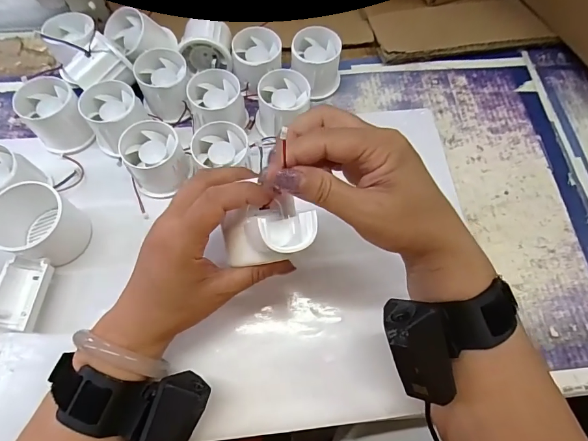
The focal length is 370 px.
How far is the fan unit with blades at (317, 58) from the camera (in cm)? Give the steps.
Edges: (316, 25), (316, 100)
Actual size ≈ 8.0 cm
Size in pixels = 100 − 25 = 75 px
Distance = focal length × actual size ÷ size in pixels = 370 × 8.0 ÷ 75 = 39.5 cm
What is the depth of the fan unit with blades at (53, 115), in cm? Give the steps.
Edges: (26, 81), (84, 148)
Actual size ≈ 8.6 cm
Size in pixels = √((84 − 26)² + (148 − 81)²) = 89 px
Distance = focal length × actual size ÷ size in pixels = 370 × 8.6 ÷ 89 = 35.8 cm
